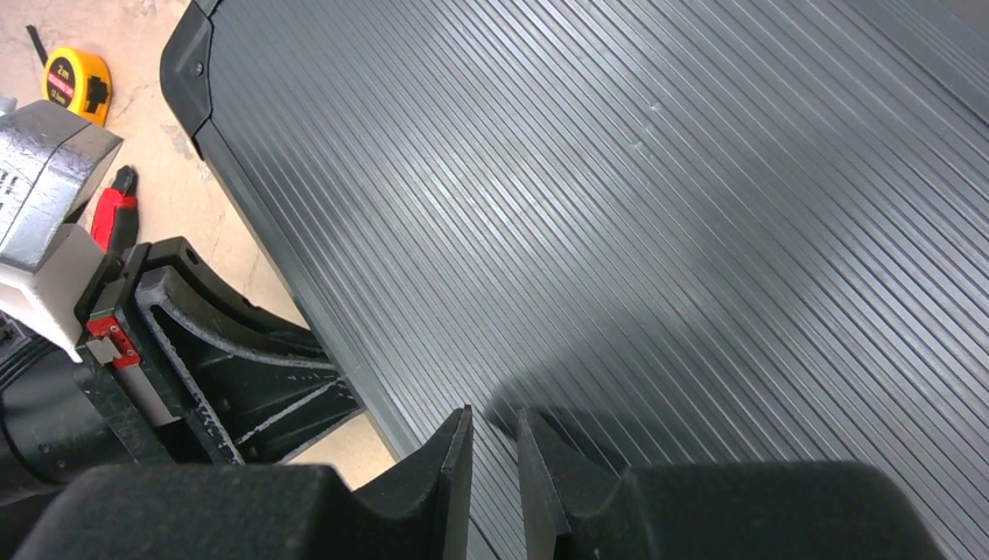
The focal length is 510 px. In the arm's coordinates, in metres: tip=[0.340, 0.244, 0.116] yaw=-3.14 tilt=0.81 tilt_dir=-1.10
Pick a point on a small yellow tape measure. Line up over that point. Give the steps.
Small yellow tape measure: pixel (77, 72)
Where the gripper would land: (510, 402)
Error right in the image ≈ -0.386 m
Error up in the image ≈ 0.189 m
Image right, in the arm's axes = (cos(yaw), sin(yaw)) = (cos(-3.14), sin(-3.14)) = (-1.000, -0.002)
Image up, in the arm's axes = (-sin(yaw), cos(yaw)) = (0.002, -1.000)
Move = error right × image right + error up × image up = -0.386 × (-1.000, -0.002) + 0.189 × (0.002, -1.000) = (0.386, -0.188) m
New position = tip + move = (0.340, 0.244) + (0.386, -0.188) = (0.726, 0.056) m
Length of the move = √(0.386² + (-0.188)²) = 0.429 m
Lined up before moving (within 0.02 m)? 0.429 ≥ 0.02, so no
